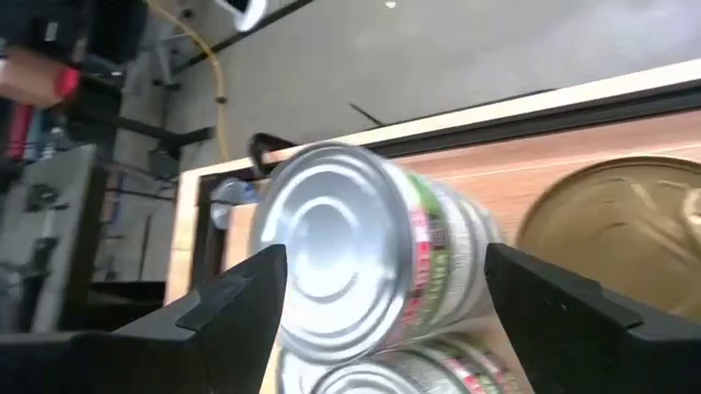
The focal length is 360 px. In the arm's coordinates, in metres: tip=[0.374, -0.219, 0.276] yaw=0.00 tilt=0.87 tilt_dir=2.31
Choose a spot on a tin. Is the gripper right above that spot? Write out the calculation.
Tin: pixel (374, 229)
Going straight down, the gripper lands at: (407, 259)
Gap right in the picture ~ -0.012 m
Gap up in the picture ~ 0.011 m
Picture right, in the arm's axes = (cos(yaw), sin(yaw)) = (cos(0.00), sin(0.00)) = (1.000, 0.000)
Picture up, in the arm's axes = (-sin(yaw), cos(yaw)) = (0.000, 1.000)
Move = gap right * picture right + gap up * picture up = -0.012 * (1.000, 0.000) + 0.011 * (0.000, 1.000) = (-0.012, 0.011) m
Goal = tip + move = (0.374, -0.219) + (-0.012, 0.011) = (0.362, -0.208) m
Distance to move = sqrt((-0.012)**2 + 0.011**2) = 0.016 m
Lined up (within 0.02 m)? 0.016 < 0.02, so yes
